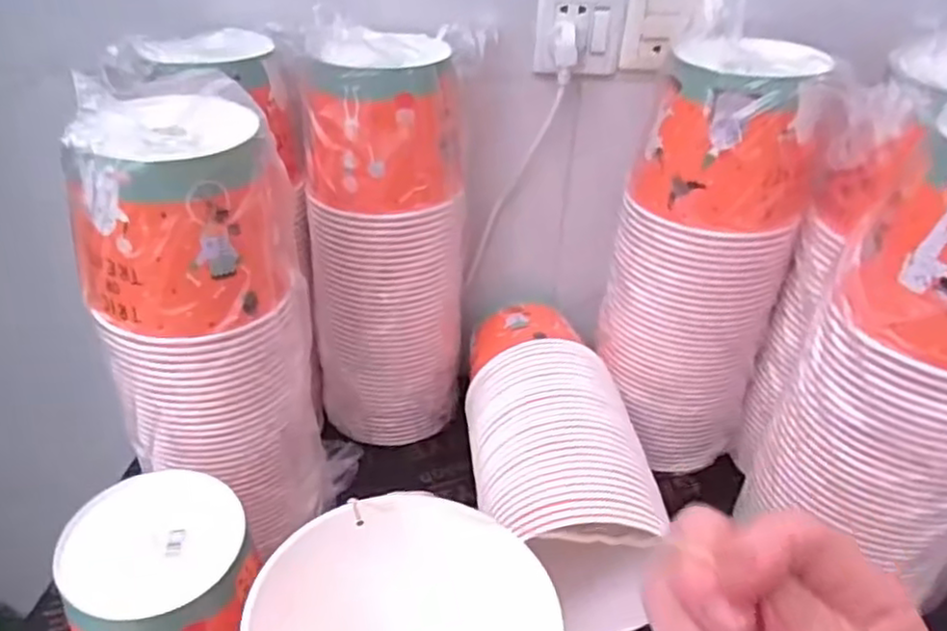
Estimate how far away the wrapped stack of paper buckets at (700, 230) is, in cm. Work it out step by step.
Opposite edges: (787, 40), (650, 467)
Actual size ≈ 45.5 cm
Size in pixels = sqrt((787 - 650)^2 + (467 - 40)^2) = 448 px
Focal length ≈ 700 px
Distance from the camera = focal length * actual size / size in pixels = 700 * 45.5 / 448 = 71.1 cm
